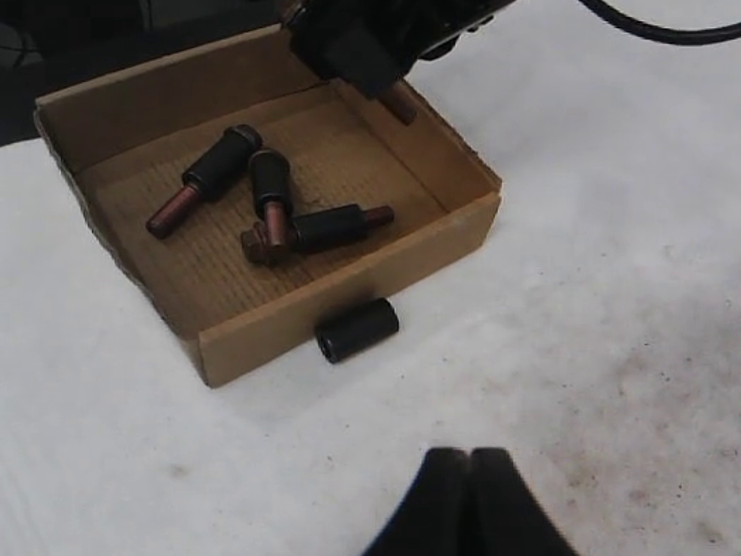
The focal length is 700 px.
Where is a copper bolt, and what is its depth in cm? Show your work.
Location: (187, 200)
Edges: (152, 234), (197, 189)
Size in the image = √((197 - 152)² + (234 - 189)²) = 64 px
Real size ≈ 3.0 cm
Distance from the camera = focal length × real size / size in the image = 700 × 3.0 / 64 = 32.8 cm
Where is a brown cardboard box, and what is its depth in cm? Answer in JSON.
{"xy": [123, 132], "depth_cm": 34.7}
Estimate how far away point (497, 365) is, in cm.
32.4
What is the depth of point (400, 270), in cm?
32.1
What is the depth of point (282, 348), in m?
0.303
